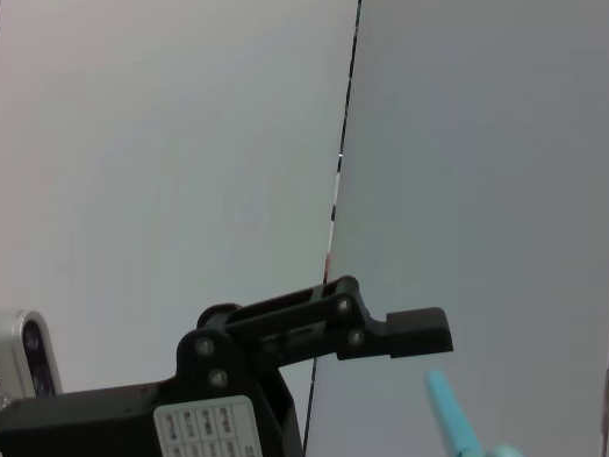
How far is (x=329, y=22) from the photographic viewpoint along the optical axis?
2.866 feet

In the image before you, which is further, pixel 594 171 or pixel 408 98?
pixel 408 98

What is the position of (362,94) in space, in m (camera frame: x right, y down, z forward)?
(0.071, -0.164, 0.864)

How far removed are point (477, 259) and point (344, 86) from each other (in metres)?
0.333

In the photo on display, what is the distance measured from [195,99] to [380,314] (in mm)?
311

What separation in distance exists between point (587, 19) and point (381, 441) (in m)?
0.444

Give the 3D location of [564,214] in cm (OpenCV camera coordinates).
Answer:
(21.1, -1.1, 57.0)

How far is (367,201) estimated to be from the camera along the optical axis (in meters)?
0.815

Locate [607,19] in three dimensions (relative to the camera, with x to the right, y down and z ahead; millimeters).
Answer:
(243, -168, 568)

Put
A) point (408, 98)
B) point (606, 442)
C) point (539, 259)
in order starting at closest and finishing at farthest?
point (606, 442), point (539, 259), point (408, 98)

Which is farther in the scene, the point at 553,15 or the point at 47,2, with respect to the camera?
the point at 47,2

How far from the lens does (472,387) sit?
62.7cm

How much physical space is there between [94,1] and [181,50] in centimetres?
9.9

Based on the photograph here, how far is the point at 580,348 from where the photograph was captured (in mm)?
537

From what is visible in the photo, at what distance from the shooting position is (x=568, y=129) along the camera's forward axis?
0.581 metres

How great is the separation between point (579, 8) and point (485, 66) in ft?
0.352

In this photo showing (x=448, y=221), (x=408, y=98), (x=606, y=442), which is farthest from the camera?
(x=408, y=98)

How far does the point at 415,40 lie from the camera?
786 millimetres

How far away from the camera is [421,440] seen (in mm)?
674

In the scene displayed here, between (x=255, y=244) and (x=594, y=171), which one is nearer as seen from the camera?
(x=594, y=171)

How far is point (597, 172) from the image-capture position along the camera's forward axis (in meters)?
0.550

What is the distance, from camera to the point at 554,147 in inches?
23.23

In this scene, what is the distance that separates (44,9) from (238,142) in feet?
0.777
